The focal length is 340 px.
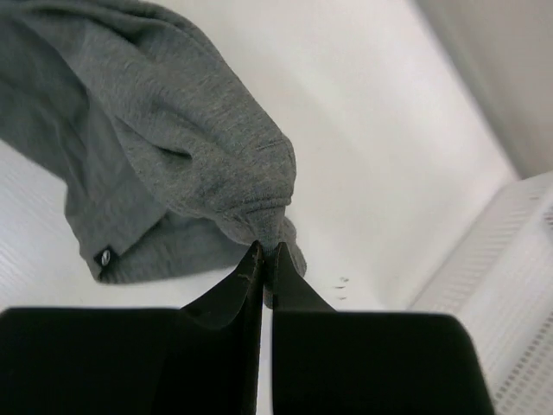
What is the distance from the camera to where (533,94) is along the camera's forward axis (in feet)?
1.35

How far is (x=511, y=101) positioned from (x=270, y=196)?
1.430 ft

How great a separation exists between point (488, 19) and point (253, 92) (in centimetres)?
28.3

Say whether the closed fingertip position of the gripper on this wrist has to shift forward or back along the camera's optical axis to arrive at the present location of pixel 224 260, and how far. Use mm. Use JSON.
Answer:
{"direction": "forward", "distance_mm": 191}

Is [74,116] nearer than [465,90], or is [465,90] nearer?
[74,116]

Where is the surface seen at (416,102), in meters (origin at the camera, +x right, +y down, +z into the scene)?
(0.165, -0.128, 0.421)

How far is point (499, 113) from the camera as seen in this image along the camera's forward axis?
456 mm

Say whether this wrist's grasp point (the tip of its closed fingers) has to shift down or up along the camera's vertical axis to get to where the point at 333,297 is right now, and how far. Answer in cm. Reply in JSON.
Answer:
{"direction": "down", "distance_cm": 9.1}

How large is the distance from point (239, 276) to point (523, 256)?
0.53 meters

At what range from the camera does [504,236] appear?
38.9 centimetres

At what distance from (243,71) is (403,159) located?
21.8 cm

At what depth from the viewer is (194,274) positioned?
0.34 meters

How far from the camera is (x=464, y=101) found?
17.47 inches

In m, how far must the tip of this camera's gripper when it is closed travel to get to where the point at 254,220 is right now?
0.01

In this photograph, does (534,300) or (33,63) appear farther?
(534,300)

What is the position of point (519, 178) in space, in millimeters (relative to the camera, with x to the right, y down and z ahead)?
(341, -38, 485)

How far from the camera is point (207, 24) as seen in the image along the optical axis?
1.102ft

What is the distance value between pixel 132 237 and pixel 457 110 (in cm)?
41.8

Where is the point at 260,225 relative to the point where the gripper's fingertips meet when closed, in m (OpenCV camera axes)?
(-0.005, -0.010, 0.001)

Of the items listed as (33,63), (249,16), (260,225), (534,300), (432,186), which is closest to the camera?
(260,225)

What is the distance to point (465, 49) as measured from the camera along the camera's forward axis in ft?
1.40

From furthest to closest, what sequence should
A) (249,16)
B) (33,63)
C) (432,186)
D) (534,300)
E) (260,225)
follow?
(534,300), (432,186), (249,16), (33,63), (260,225)

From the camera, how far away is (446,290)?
1.290 ft

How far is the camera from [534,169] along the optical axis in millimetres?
481

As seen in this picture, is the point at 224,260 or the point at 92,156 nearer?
the point at 92,156

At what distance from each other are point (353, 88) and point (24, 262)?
0.38 m

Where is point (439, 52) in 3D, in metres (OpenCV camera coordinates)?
(0.197, -0.194, 0.426)
